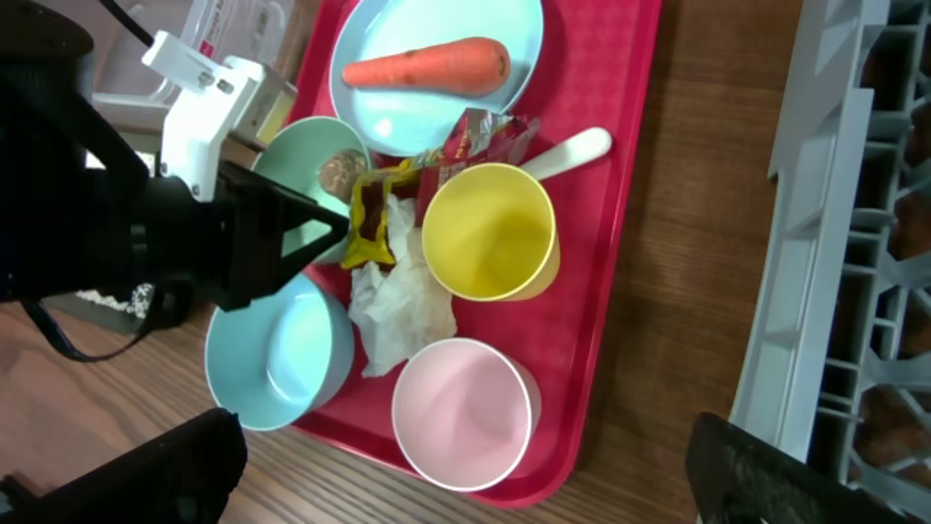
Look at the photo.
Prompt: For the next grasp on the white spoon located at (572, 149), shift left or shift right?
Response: right

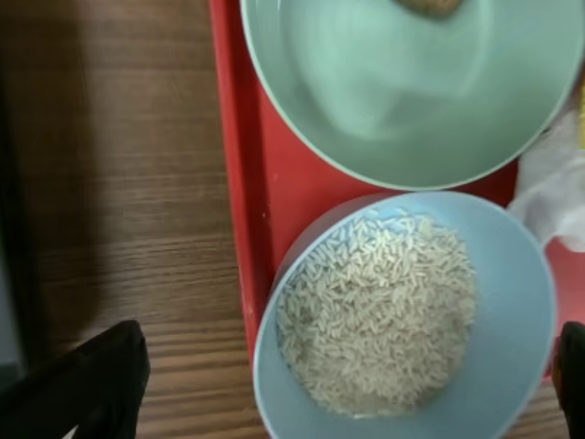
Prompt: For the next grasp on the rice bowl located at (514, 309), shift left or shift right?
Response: right

